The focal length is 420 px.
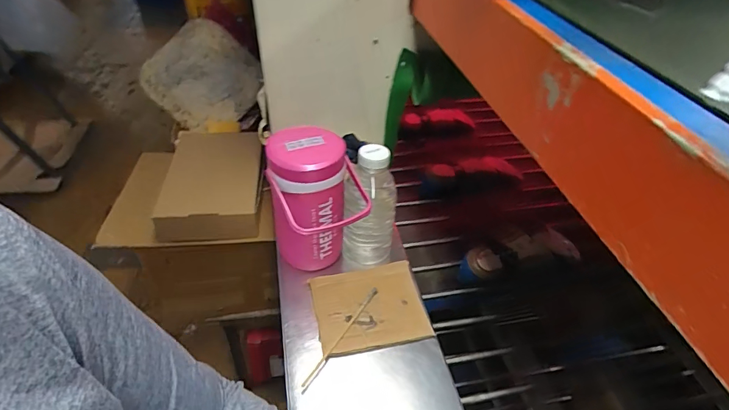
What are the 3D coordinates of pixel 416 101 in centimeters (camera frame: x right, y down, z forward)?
(9.6, -19.0, 77.0)

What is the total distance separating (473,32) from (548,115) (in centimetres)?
35.4

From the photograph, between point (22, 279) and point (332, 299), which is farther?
point (332, 299)

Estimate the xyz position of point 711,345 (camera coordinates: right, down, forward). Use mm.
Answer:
(203, 82, 245)

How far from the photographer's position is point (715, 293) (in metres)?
0.24

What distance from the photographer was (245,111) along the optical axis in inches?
48.66

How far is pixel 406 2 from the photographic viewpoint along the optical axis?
77.6 cm

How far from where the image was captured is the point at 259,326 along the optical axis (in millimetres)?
1168

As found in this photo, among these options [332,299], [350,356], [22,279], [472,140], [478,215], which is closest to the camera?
[22,279]

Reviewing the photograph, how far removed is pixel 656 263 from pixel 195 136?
112.7 cm

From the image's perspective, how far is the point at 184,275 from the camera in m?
0.98

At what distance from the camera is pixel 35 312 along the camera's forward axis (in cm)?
16.9

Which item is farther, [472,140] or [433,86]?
[472,140]

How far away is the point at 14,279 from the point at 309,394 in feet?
1.64

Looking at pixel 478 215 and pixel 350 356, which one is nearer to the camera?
pixel 350 356

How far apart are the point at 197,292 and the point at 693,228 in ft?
3.32

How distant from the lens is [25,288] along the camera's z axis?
0.17 m

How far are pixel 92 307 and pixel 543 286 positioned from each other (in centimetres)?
86.9

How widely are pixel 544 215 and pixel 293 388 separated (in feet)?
2.37

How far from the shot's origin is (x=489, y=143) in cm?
119.7

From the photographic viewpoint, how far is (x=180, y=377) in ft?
0.90

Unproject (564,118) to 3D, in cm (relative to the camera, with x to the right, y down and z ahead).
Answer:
(16.8, -7.2, 35.2)

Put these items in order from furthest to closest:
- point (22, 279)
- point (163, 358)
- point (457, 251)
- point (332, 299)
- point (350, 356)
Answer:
point (457, 251) > point (332, 299) > point (350, 356) > point (163, 358) > point (22, 279)
